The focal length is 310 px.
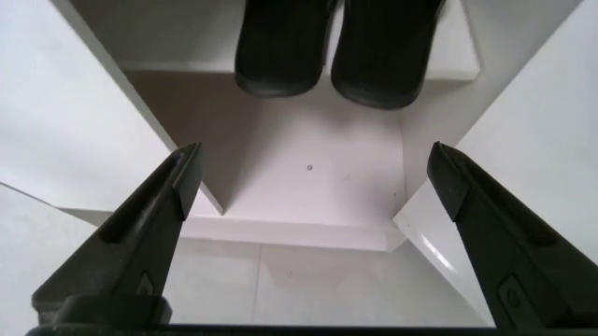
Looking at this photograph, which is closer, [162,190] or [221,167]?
[162,190]

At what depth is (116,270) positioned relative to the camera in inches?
2.62

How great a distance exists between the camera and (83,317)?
0.184 ft

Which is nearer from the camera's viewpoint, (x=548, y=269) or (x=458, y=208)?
(x=548, y=269)

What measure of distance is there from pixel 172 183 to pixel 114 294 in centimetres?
4.1

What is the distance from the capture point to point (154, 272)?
0.276 feet

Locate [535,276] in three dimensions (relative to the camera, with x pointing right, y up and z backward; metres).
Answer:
(0.055, -0.026, -0.070)

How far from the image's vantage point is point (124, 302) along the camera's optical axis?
2.32 inches

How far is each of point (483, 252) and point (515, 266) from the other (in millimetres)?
15

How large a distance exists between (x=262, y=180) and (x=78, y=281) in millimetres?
332

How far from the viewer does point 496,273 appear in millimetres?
86

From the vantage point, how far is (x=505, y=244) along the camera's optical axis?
0.081 meters

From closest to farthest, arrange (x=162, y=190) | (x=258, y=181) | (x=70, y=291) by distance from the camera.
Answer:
(x=70, y=291) → (x=162, y=190) → (x=258, y=181)

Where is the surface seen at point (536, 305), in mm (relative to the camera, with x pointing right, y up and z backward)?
(55, -32, -70)

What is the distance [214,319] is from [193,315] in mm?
31

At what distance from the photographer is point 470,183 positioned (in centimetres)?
9.9

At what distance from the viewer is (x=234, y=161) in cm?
41.0
